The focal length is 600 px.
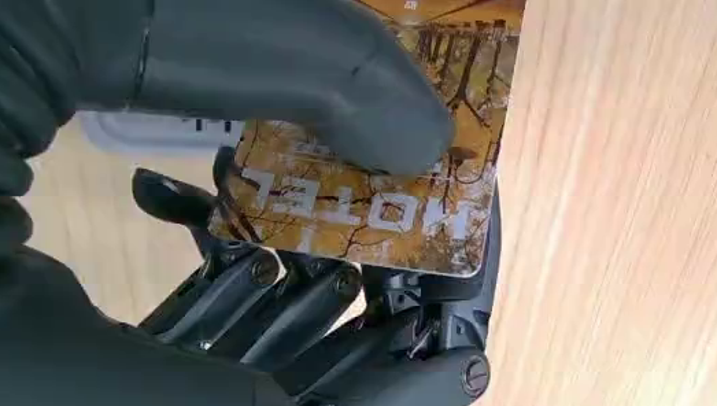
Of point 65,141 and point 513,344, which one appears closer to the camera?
point 65,141

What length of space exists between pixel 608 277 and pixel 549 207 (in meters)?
0.052

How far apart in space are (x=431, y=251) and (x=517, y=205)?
131 millimetres

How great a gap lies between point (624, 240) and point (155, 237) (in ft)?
0.636

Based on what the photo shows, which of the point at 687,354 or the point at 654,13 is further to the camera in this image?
the point at 687,354

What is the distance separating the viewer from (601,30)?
214 millimetres

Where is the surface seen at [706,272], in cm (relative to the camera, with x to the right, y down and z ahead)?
(17.1, 3.4, 27.0)

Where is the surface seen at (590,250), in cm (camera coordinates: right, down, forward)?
(10.4, 2.1, 25.3)

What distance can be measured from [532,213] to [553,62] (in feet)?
0.202

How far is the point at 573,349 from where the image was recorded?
0.902 ft

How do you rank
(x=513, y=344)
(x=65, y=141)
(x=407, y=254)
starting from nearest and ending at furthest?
(x=407, y=254) < (x=65, y=141) < (x=513, y=344)

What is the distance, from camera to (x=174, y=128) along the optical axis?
7.63 inches

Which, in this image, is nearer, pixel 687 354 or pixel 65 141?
pixel 65 141

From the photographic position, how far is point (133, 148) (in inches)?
7.79

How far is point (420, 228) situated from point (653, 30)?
156 mm

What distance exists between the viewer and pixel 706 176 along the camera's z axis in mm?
247

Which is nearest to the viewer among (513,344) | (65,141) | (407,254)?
(407,254)

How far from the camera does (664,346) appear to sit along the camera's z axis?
28.5 centimetres

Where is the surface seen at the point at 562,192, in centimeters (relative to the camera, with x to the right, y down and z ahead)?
(8.5, -0.4, 23.8)

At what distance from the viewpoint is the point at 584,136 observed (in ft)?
0.753

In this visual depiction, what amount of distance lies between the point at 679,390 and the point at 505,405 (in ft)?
0.349

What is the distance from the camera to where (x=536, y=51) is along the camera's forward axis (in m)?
0.213

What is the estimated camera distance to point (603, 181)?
0.240 meters
